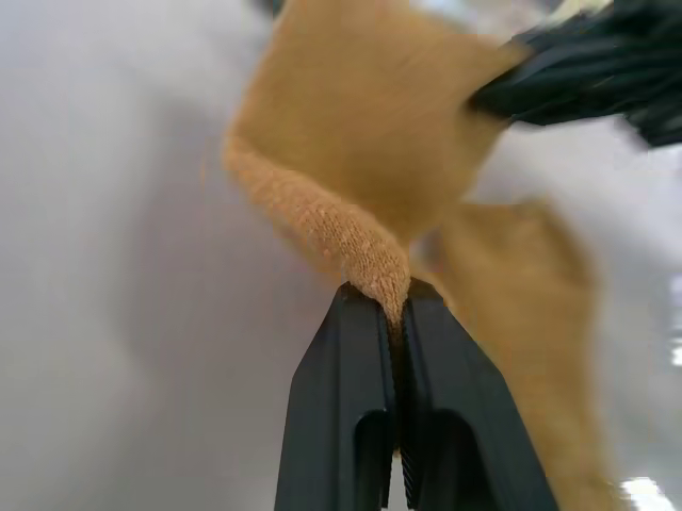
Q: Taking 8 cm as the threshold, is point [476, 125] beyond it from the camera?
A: yes
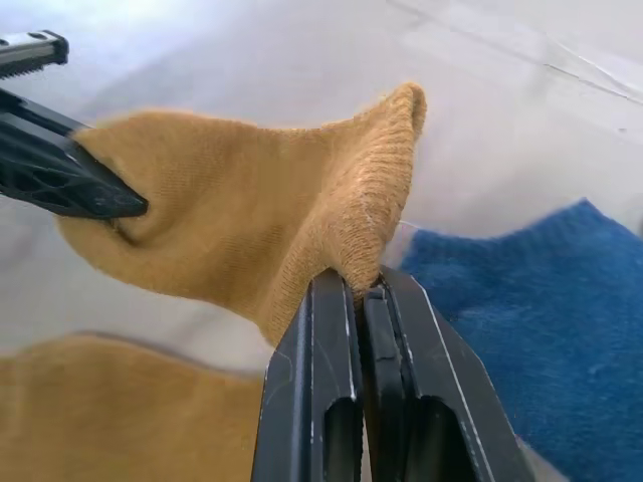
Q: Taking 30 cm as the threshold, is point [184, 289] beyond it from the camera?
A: no
